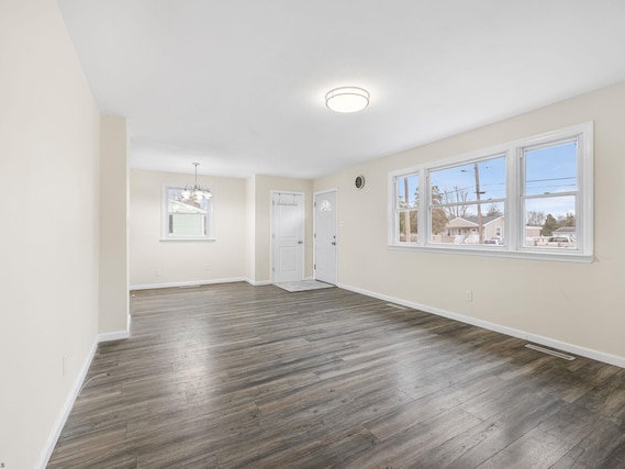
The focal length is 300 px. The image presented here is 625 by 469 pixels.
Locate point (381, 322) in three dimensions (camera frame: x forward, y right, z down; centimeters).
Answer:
(392, 93, 117)

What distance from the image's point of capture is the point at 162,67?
2496 millimetres

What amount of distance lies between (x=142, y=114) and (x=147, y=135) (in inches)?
31.7

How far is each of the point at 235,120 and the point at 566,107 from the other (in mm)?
3541

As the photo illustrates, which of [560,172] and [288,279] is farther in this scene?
[288,279]

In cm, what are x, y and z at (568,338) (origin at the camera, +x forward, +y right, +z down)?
(286, 257, 105)

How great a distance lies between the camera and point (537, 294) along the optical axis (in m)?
3.09

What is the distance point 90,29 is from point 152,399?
2.57 metres

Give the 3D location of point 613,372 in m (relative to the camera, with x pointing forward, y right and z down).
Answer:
(2.42, 2.59, 1.19)

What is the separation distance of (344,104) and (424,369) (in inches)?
99.8

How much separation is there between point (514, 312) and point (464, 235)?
1139 millimetres

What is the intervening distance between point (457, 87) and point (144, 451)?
355cm

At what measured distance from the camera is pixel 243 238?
7.38 meters

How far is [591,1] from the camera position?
1.68 meters

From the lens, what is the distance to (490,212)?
3667 mm

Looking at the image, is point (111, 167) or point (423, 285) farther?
point (423, 285)

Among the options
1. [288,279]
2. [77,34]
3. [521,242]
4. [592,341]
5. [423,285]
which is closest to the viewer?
[77,34]

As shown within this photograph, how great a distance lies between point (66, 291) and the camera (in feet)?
6.84

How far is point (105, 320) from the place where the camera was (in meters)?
3.41

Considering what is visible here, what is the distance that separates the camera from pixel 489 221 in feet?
12.1

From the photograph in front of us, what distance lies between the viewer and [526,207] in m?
3.27

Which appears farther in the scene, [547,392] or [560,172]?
[560,172]

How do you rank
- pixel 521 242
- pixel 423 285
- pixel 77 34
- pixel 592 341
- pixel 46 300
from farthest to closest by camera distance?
1. pixel 423 285
2. pixel 521 242
3. pixel 592 341
4. pixel 77 34
5. pixel 46 300
